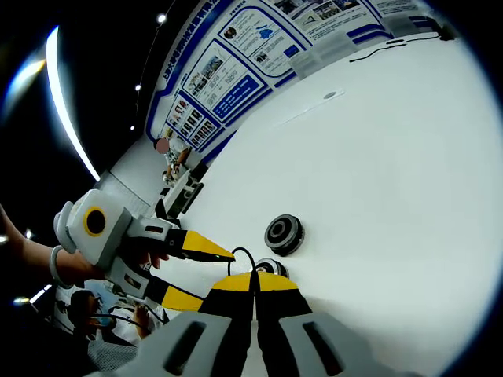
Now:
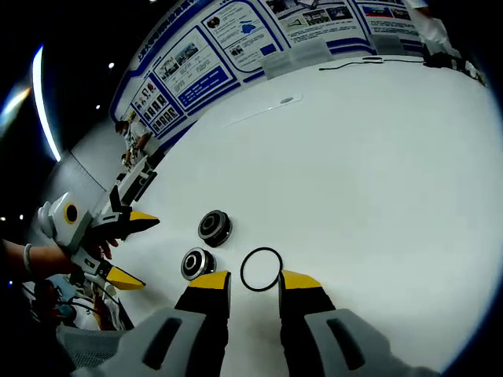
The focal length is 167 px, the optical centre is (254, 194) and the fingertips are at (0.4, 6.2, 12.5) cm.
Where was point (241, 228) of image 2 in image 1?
[315, 233]
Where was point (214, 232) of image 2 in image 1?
[286, 239]
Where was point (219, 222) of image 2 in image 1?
[291, 228]
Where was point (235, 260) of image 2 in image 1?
[311, 269]
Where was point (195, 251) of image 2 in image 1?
[263, 263]
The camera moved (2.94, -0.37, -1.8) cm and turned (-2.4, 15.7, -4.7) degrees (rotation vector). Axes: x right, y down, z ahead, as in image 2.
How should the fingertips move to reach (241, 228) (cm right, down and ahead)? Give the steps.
In image 1: (315, 233)
Lens distortion: too large to triangulate
Depth by eye ≈ 19.2 cm
Right of the camera = (x − centre x) × depth / focal length = (241 − 254) × 19.2 / 167 = -1.5 cm
Down from the camera = (y − centre y) × depth / focal length = (228 − 194) × 19.2 / 167 = 3.9 cm
Offset = (right, down, depth) − fingertips = (-1.5, 3.9, 19.2) − (0.4, 6.2, 12.5) = (-1.9, -2.3, 6.7) cm
Between the fingers? no
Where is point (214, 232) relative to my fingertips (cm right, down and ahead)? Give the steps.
In image 1: (286, 239)
Lens distortion: too large to triangulate
Depth by eye ≈ 18.2 cm
Right of the camera ≈ -4.5 cm
Down from the camera ≈ 4.3 cm
Offset = (right, down, depth) − fingertips = (-4.5, 4.3, 18.2) − (0.4, 6.2, 12.5) = (-4.9, -1.9, 5.7) cm
Between the fingers? no
